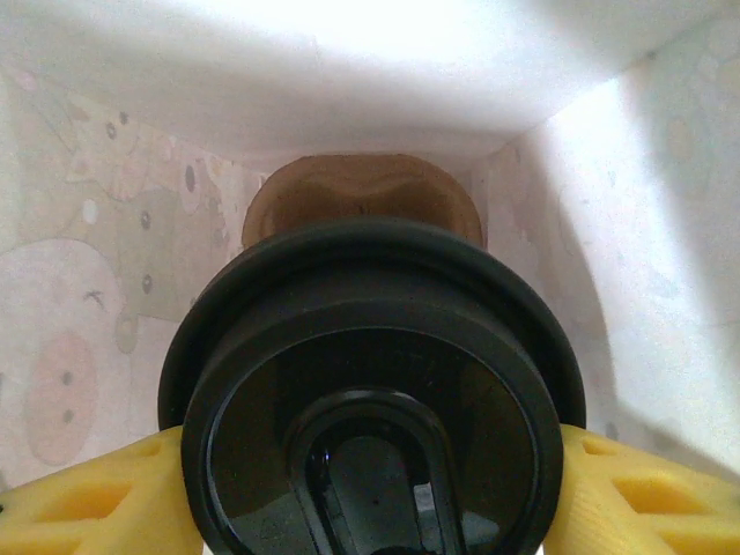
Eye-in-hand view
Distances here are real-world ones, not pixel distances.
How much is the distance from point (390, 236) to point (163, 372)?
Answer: 2.1 inches
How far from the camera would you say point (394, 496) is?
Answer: 3.1 inches
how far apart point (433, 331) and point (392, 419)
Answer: 0.7 inches
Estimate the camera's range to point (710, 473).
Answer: 3.0 inches
